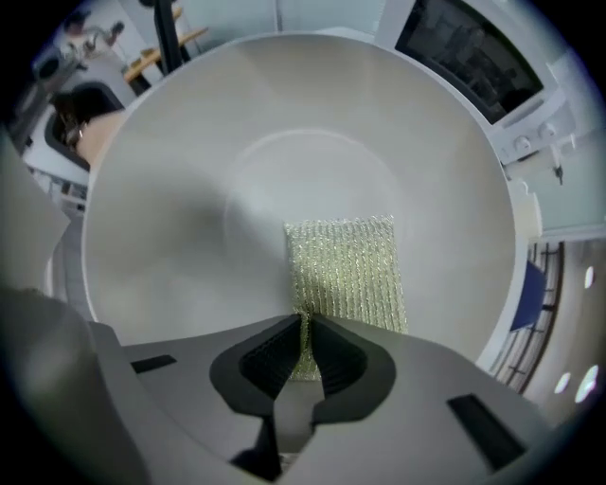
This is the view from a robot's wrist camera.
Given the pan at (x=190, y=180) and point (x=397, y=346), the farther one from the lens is the pan at (x=190, y=180).
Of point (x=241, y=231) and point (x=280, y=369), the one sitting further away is point (x=241, y=231).
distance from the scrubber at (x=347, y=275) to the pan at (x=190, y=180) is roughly 17.1 cm
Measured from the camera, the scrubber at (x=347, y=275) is 11.9 cm away.
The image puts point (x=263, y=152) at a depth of 12.0 cm.
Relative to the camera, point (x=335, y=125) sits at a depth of 13.0 cm.
